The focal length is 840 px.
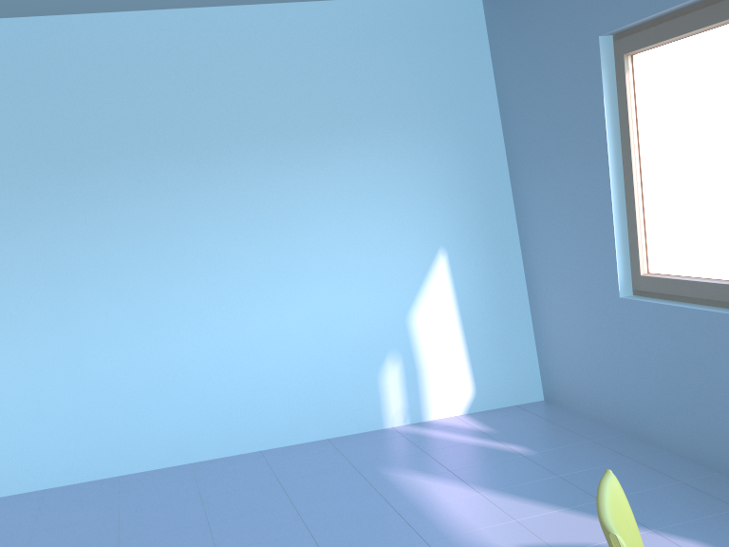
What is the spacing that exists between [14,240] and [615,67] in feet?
10.4

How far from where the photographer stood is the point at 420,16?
5091 mm

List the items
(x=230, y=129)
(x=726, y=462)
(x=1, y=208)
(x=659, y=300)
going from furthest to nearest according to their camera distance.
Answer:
1. (x=230, y=129)
2. (x=1, y=208)
3. (x=659, y=300)
4. (x=726, y=462)

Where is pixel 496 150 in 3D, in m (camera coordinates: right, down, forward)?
(0.81, -0.75, 5.16)

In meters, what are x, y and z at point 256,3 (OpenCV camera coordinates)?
(-0.61, -1.53, 4.81)

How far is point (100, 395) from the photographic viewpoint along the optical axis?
452 cm

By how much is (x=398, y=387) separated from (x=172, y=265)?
4.81 ft

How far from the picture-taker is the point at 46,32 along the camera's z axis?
4.53 m

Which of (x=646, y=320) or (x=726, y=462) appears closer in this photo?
(x=726, y=462)

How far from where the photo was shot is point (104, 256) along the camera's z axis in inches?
178

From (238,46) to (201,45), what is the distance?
0.68 feet

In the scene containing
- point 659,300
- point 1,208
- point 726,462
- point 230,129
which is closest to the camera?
point 726,462

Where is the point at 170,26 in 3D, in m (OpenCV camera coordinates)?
(-1.07, -1.37, 4.70)

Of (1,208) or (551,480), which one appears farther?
(1,208)

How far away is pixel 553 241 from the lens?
15.6 feet

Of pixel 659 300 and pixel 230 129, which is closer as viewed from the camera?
pixel 659 300

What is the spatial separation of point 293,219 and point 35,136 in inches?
56.7

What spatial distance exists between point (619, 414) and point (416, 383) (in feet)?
3.87

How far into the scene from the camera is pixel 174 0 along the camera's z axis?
178 inches

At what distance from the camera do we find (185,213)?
464 centimetres

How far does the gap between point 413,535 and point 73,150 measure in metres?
2.71

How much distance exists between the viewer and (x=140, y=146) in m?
4.61

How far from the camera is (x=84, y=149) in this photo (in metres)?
4.53
